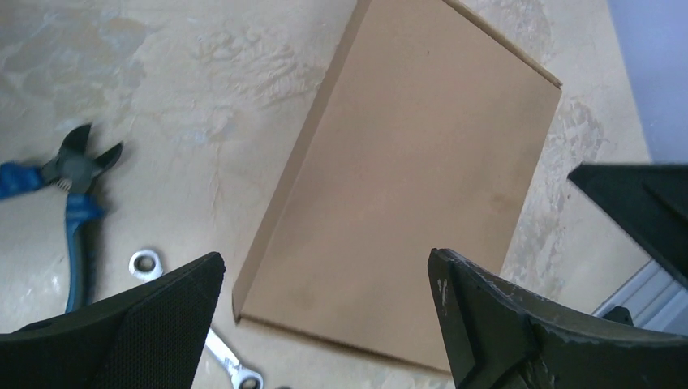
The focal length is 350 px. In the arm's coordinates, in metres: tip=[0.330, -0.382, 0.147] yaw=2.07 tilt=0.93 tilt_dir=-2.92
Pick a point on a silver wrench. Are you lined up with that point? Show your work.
Silver wrench: pixel (144, 262)
Where the gripper would land if lowered straight down: (294, 240)
Error right in the image ≈ -0.091 m
Error up in the image ≈ -0.019 m
Image right, in the arm's axes = (cos(yaw), sin(yaw)) = (cos(2.07), sin(2.07)) = (-0.479, 0.878)
Image up, in the arm's axes = (-sin(yaw), cos(yaw)) = (-0.878, -0.479)
Move = error right · image right + error up · image up = -0.091 · (-0.479, 0.878) + (-0.019) · (-0.878, -0.479) = (0.060, -0.071) m
Goal = tip + move = (0.330, -0.382) + (0.060, -0.071) = (0.390, -0.453) m
Length of the move = √(0.060² + (-0.071)²) = 0.093 m
Lined up (within 0.02 m)? 0.093 ≥ 0.02, so no
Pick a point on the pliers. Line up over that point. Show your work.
Pliers: pixel (72, 170)
Where the gripper would land if lowered straight down: (294, 240)
Error right in the image ≈ -0.128 m
Error up in the image ≈ 0.041 m
Image right, in the arm's axes = (cos(yaw), sin(yaw)) = (cos(2.07), sin(2.07)) = (-0.479, 0.878)
Image up, in the arm's axes = (-sin(yaw), cos(yaw)) = (-0.878, -0.479)
Move = error right · image right + error up · image up = -0.128 · (-0.479, 0.878) + 0.041 · (-0.878, -0.479) = (0.025, -0.132) m
Goal = tip + move = (0.330, -0.382) + (0.025, -0.132) = (0.355, -0.514) m
Length of the move = √(0.025² + (-0.132)²) = 0.134 m
Lined up before moving (within 0.02 m)? 0.134 ≥ 0.02, so no
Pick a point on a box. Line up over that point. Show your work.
Box: pixel (405, 181)
Where the gripper would land if lowered straight down: (294, 240)
Error right in the image ≈ 0.076 m
Error up in the image ≈ 0.038 m
Image right, in the arm's axes = (cos(yaw), sin(yaw)) = (cos(2.07), sin(2.07)) = (-0.479, 0.878)
Image up, in the arm's axes = (-sin(yaw), cos(yaw)) = (-0.878, -0.479)
Move = error right · image right + error up · image up = 0.076 · (-0.479, 0.878) + 0.038 · (-0.878, -0.479) = (-0.070, 0.049) m
Goal = tip + move = (0.330, -0.382) + (-0.070, 0.049) = (0.260, -0.333) m
Length of the move = √((-0.070)² + 0.049²) = 0.085 m
Lined up before moving (within 0.02 m)? 0.085 ≥ 0.02, so no
